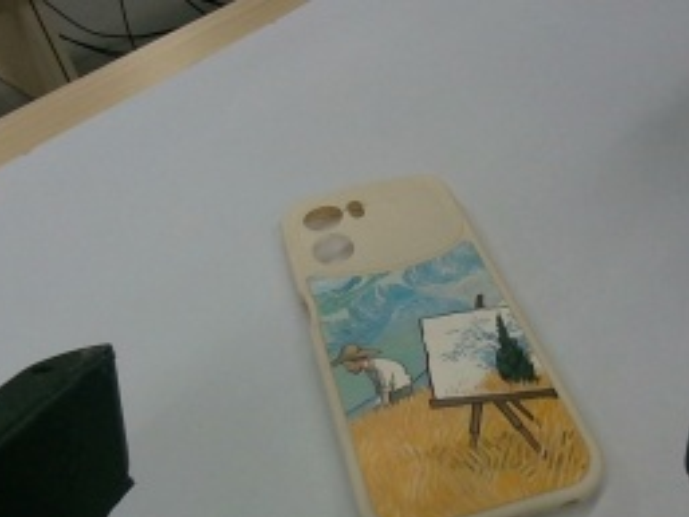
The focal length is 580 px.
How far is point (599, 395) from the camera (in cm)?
20.9
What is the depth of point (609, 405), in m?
0.21
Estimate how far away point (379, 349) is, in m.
0.21
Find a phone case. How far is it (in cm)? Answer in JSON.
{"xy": [470, 454], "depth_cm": 18.3}
